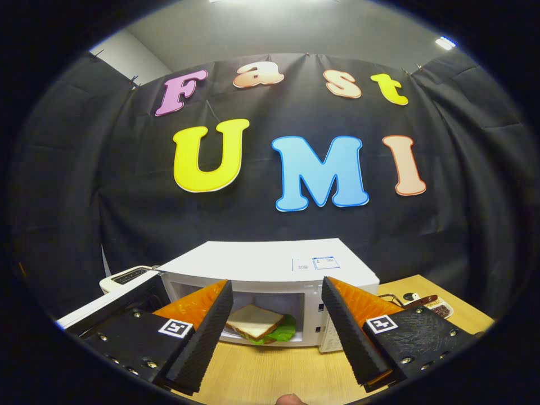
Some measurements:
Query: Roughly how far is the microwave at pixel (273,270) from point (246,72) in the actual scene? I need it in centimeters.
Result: That's roughly 93cm.
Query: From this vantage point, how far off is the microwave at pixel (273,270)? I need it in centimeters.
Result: 31cm from the camera.
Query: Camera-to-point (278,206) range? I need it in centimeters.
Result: Maybe 62cm.
